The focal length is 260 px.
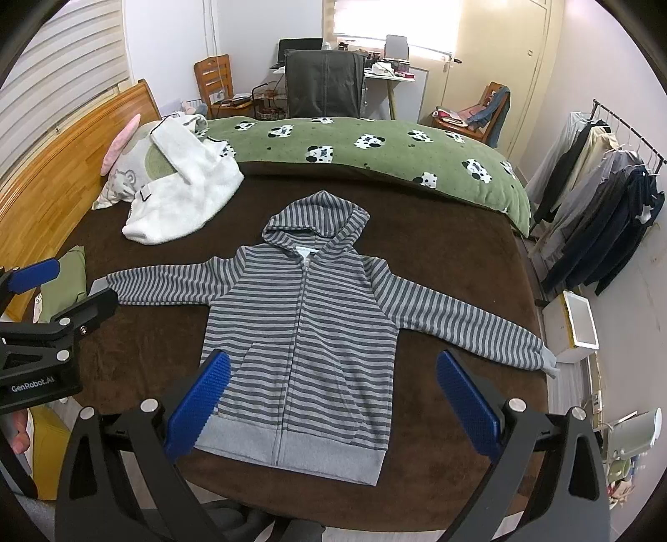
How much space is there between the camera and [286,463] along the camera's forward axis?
374 mm

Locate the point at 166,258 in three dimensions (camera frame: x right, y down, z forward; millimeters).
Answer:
(-515, -62, 680)

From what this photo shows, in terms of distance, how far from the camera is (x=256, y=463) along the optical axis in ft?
1.226

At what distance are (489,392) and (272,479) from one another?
0.472 m

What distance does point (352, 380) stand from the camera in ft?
1.596

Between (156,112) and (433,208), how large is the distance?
1710 millimetres

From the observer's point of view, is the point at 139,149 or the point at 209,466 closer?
the point at 209,466

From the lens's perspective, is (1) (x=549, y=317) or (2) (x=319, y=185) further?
(1) (x=549, y=317)

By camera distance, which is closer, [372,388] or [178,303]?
[372,388]

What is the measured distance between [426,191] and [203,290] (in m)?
0.783

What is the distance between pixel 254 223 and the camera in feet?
2.525

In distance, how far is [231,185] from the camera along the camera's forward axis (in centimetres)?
82.1

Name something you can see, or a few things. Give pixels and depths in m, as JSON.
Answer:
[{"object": "white fleece garment", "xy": [183, 195], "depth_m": 0.795}, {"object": "brown bedspread", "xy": [450, 249], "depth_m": 0.717}, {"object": "grey striped zip hoodie", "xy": [304, 316], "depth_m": 0.571}]

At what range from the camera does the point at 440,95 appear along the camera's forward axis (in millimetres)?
1608

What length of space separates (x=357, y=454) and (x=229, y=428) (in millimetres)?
249

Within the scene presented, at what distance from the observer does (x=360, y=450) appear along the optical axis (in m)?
0.395

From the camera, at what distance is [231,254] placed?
696 mm

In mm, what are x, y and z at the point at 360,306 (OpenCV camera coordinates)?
(68, 66, 596)
